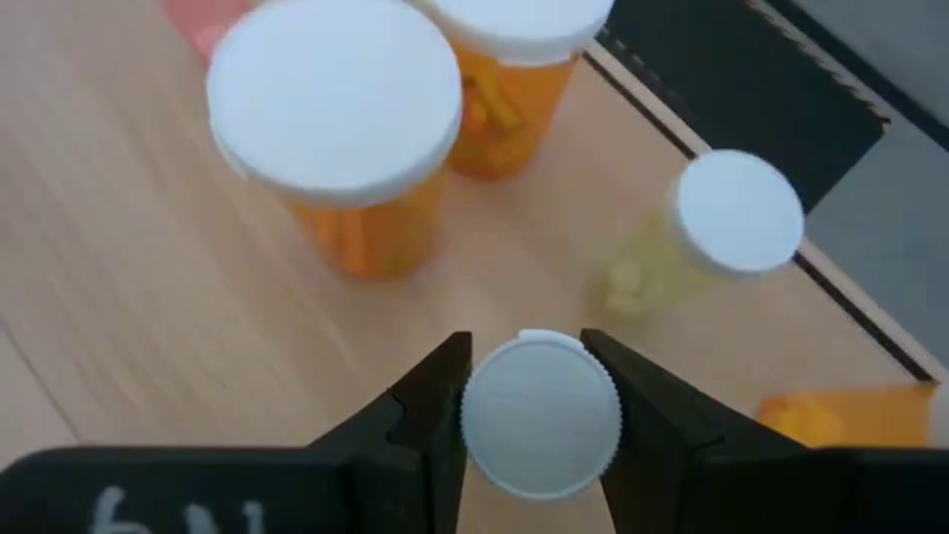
gripper tip distance to the small white-capped bottle at pixel (x=541, y=413) (cm)	3
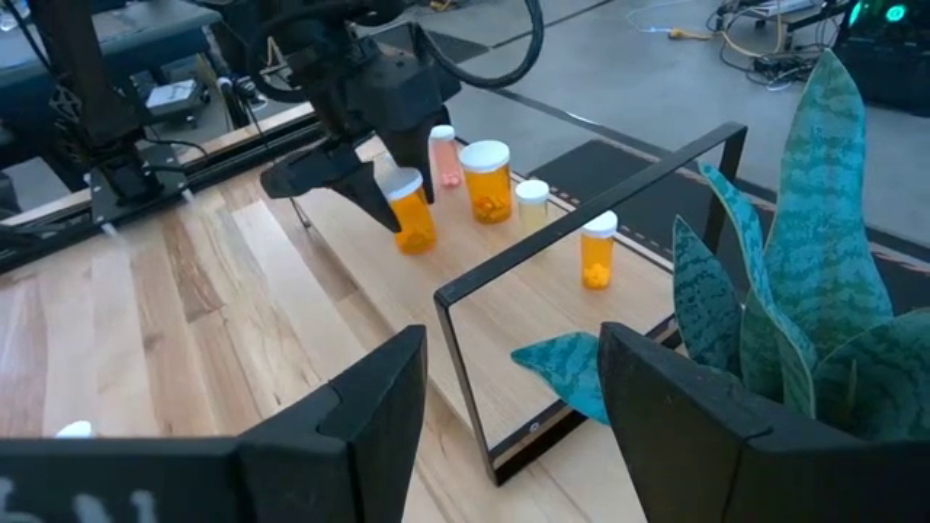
gripper tip distance to the orange medicine bottle at pixel (x=411, y=218) (cm)	32
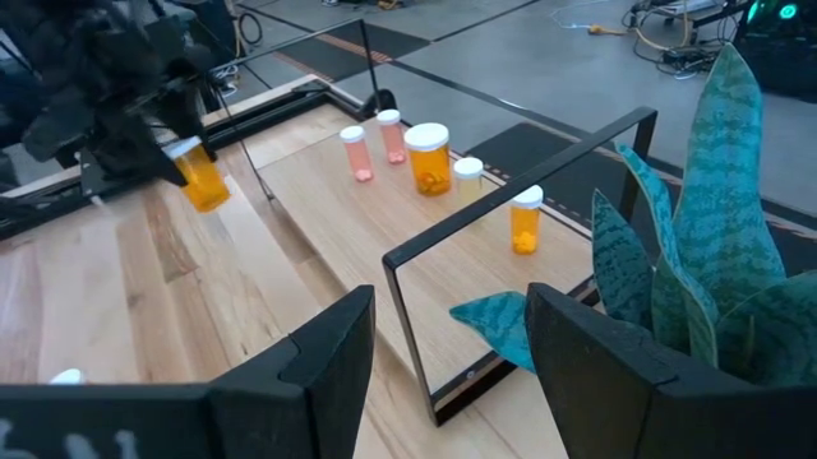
gripper tip distance to the pale bottle at pixel (x=469, y=175) (cm)	28
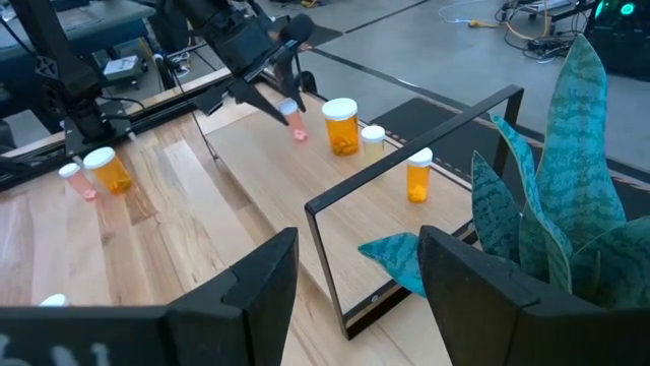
gripper tip distance to the small pink bottle at pixel (x=297, y=126) (cm)	39
